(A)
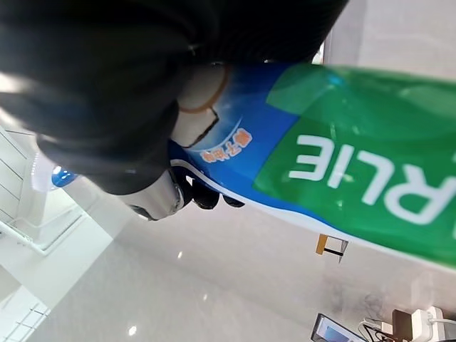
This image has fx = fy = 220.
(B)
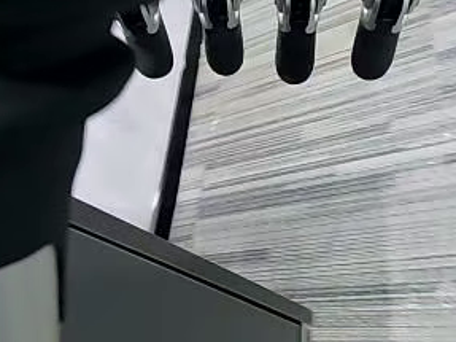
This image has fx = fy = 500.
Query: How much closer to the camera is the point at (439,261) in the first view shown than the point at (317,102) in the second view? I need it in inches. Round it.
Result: 33 in
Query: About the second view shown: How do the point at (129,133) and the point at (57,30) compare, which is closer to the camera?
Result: The point at (57,30)
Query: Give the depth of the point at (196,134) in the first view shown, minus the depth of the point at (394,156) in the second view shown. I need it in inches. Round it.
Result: -27 in
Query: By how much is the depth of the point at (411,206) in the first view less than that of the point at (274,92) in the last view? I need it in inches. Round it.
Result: 37 in
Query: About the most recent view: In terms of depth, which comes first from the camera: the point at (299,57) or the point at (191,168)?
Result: The point at (299,57)
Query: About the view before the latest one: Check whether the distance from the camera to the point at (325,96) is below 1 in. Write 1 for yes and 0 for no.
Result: 0
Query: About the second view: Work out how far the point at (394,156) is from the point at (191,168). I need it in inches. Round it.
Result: 18 in
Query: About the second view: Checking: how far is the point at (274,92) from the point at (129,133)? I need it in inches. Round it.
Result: 12 in
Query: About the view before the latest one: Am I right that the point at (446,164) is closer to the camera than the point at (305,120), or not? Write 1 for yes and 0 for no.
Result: 1
